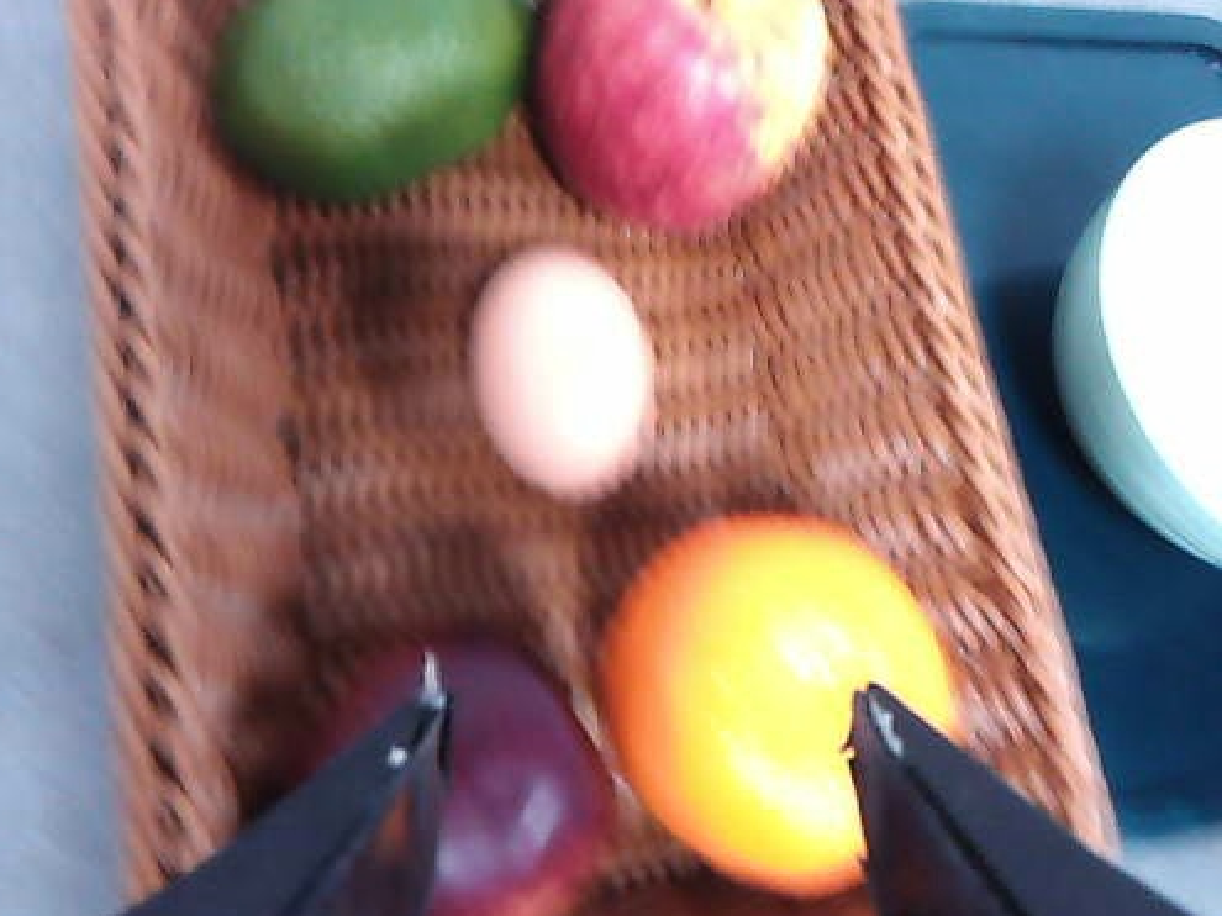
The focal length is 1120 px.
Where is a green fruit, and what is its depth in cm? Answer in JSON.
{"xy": [366, 62], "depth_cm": 24.9}
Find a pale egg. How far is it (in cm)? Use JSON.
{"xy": [561, 374], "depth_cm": 25.8}
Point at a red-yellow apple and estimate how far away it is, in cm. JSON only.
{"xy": [682, 62], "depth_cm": 25.6}
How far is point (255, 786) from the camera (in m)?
0.223
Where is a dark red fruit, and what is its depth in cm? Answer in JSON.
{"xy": [497, 801], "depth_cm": 20.7}
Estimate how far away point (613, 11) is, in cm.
25.8
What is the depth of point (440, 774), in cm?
11.7
